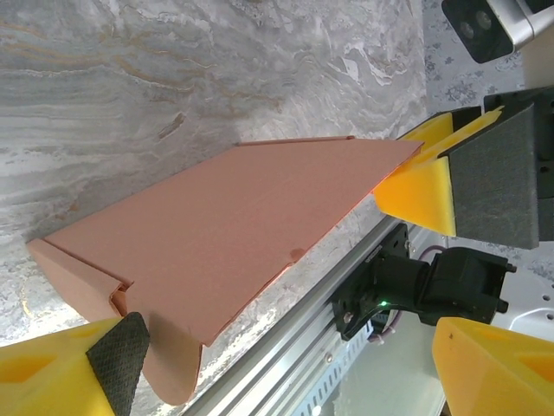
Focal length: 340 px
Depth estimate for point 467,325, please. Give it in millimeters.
81
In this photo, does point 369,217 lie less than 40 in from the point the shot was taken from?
Yes
